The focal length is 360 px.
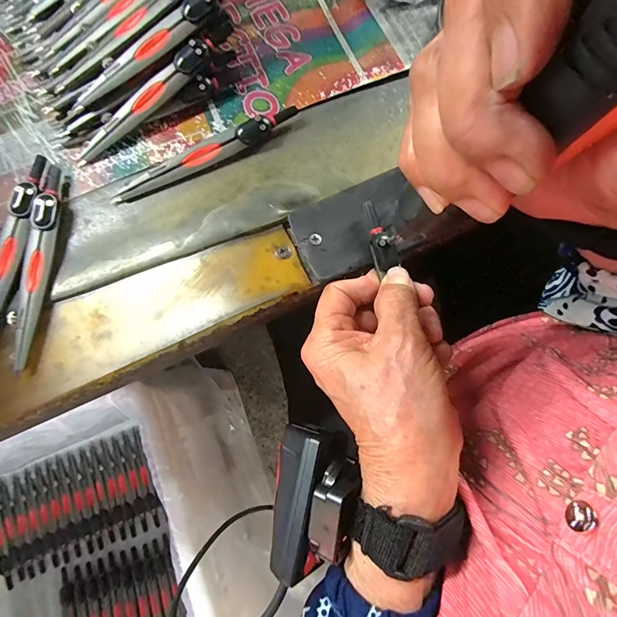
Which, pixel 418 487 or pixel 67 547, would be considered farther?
pixel 67 547

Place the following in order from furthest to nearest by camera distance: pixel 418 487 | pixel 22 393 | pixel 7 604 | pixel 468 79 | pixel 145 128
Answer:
1. pixel 7 604
2. pixel 145 128
3. pixel 22 393
4. pixel 418 487
5. pixel 468 79

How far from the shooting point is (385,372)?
0.16 m

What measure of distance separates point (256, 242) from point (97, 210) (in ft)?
0.35

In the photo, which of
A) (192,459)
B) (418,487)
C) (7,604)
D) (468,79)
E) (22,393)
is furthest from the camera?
(7,604)

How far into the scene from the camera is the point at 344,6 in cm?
26.7

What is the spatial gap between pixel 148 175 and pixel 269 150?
0.262 feet

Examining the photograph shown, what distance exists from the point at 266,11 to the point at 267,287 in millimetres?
208

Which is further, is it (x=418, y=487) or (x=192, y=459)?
(x=192, y=459)

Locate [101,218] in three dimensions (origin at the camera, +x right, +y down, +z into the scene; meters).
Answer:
(-0.133, -0.058, 0.233)

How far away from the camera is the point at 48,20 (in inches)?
9.51

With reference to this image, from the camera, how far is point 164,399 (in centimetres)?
35.4

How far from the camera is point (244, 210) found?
0.751ft

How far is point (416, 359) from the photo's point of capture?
164 mm

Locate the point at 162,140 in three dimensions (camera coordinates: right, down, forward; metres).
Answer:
(-0.098, -0.113, 0.244)

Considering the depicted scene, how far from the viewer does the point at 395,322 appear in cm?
17.6

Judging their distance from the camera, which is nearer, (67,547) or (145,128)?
(145,128)

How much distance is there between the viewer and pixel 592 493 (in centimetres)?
15.0

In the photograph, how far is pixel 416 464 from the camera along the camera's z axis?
0.492 ft

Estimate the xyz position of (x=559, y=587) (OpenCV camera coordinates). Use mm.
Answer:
(97, 107, 140)

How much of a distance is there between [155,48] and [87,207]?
10.7 centimetres

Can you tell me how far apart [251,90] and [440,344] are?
211 millimetres

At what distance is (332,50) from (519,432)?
0.28 m
